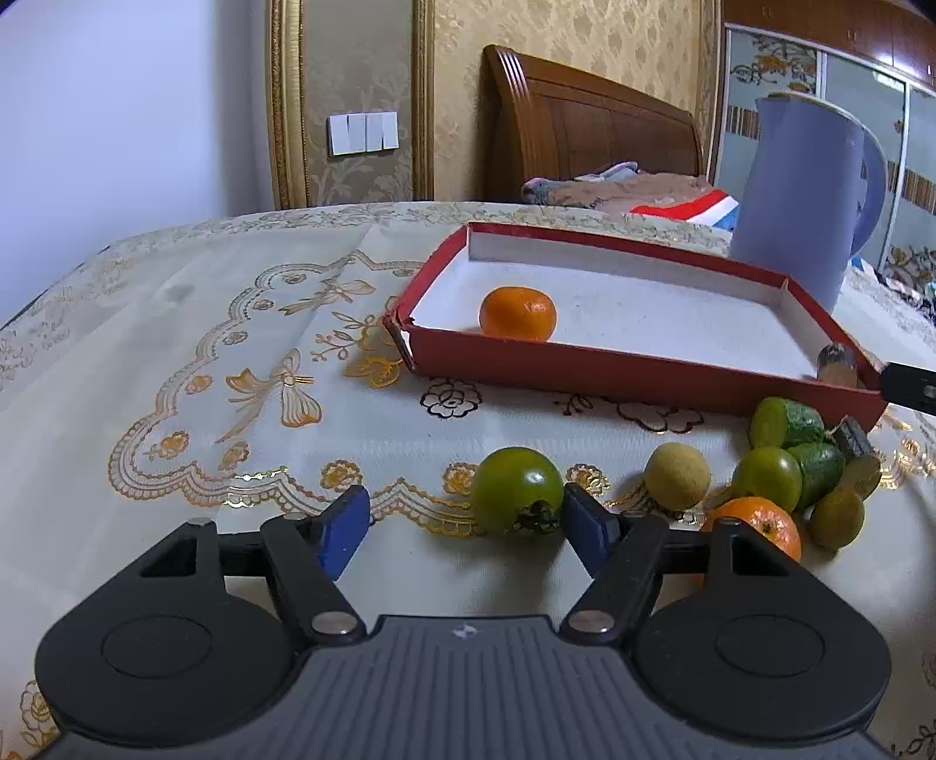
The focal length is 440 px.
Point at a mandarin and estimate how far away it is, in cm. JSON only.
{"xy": [512, 312], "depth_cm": 24.1}
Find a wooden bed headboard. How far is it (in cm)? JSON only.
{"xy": [567, 122], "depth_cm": 118.3}
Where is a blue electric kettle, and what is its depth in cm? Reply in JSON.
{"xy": [801, 225], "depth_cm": 32.5}
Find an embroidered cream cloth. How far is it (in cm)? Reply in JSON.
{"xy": [222, 370], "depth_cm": 24.0}
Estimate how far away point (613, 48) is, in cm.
132.2
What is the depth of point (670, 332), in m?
0.286
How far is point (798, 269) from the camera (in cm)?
34.4
